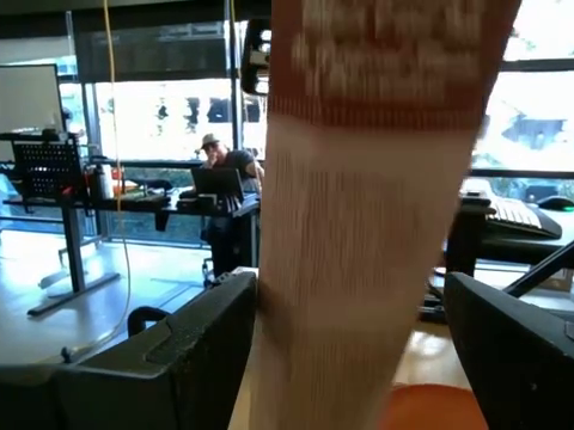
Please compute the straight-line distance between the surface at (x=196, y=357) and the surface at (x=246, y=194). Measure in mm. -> roughly 2362 mm
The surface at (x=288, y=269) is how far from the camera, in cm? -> It's about 8.9 cm away.
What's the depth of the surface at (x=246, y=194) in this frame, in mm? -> Estimated at 2413 mm.
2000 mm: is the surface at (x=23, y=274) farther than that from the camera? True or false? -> true
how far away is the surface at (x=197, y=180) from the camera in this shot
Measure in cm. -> Depth: 235.8 cm.
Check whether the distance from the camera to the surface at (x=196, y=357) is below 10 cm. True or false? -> true
